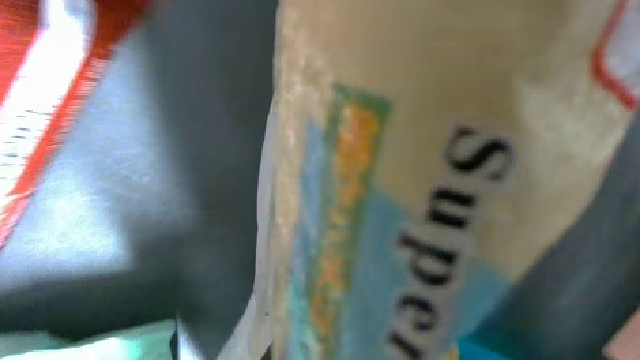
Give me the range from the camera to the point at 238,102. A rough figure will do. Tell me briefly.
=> Depth: 12 centimeters.
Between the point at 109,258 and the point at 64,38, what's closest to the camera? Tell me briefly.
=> I'd say the point at 64,38.
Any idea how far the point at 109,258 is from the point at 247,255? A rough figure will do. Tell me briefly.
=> Straight line: 4 centimeters.
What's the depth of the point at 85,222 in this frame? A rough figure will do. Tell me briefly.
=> About 13 centimeters.
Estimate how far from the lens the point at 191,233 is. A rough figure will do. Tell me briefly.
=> Depth: 14 centimeters.
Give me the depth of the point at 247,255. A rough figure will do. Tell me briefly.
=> Somewhere near 14 centimeters.
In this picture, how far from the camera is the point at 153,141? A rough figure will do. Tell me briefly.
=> It's about 12 centimeters away.
